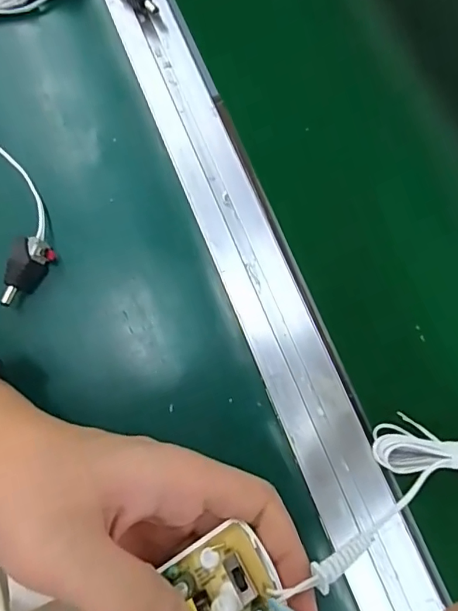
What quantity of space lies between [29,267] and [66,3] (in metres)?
0.20

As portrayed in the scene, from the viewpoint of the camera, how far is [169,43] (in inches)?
12.33

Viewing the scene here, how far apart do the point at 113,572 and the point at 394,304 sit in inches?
16.30

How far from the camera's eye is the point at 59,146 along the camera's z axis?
0.29 metres

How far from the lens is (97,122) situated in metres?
0.29

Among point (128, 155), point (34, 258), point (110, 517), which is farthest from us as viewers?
point (128, 155)

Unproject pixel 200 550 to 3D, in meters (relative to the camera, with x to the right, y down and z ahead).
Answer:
(-0.011, 0.098, 0.203)

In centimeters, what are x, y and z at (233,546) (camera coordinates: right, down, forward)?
(0.2, 9.7, 20.2)

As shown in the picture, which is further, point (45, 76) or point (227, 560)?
point (45, 76)

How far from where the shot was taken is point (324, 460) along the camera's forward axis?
0.26m

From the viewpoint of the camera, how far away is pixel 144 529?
0.21 metres

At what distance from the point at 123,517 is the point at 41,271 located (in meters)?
0.15

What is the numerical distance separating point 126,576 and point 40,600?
0.07 metres

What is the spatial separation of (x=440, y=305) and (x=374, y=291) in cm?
7.2

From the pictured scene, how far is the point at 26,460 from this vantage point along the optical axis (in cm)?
20.1

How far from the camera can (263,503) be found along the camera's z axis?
20.6 cm

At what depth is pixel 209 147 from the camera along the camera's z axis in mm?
294

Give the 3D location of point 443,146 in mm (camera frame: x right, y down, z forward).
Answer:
(215, -160, 447)

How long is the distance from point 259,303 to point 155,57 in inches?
7.23

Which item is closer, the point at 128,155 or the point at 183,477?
the point at 183,477

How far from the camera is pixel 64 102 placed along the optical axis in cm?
29.5

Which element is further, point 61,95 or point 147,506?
point 61,95

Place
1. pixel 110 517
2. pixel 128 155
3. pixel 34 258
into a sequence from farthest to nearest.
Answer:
pixel 128 155
pixel 34 258
pixel 110 517
